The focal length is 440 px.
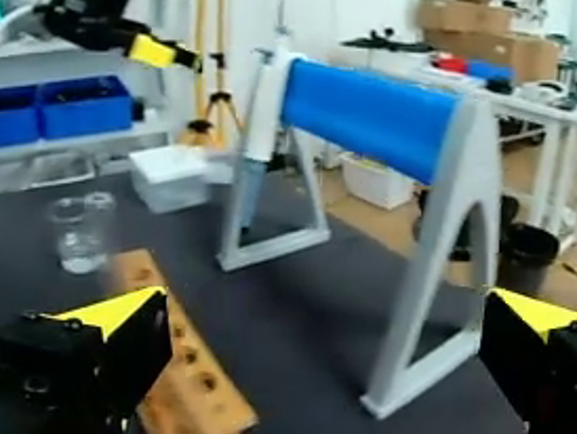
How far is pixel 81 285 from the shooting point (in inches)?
20.67

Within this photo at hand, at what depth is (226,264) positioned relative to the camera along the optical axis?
22.45 inches

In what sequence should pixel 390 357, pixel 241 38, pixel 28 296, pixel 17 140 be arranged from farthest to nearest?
pixel 241 38 → pixel 17 140 → pixel 28 296 → pixel 390 357

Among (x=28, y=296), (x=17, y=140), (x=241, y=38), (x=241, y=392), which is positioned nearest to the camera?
(x=241, y=392)

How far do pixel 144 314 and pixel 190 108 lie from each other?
2.030m

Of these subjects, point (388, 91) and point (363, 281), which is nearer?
point (388, 91)

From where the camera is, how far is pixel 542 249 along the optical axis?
5.137 ft

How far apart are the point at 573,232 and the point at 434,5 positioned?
1.990 metres

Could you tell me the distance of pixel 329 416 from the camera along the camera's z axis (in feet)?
1.204

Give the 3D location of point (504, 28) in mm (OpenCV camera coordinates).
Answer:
(1934, -1641, 3379)

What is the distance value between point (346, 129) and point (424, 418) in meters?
0.271

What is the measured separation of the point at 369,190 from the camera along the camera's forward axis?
2.456m

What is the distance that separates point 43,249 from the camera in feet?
1.921

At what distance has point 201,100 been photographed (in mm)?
1903

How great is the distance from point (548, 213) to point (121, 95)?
2.034 metres

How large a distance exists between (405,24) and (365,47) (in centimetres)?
111.2

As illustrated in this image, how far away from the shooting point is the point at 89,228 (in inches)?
20.84

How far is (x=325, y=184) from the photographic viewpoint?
2.751 m

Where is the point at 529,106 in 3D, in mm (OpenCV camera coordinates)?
(1002, -432, 1612)

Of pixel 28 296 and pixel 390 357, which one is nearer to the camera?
pixel 390 357

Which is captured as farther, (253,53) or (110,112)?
(253,53)

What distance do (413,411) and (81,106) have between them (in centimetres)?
176.6

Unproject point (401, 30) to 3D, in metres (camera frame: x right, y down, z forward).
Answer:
(0.884, -1.457, 3.202)
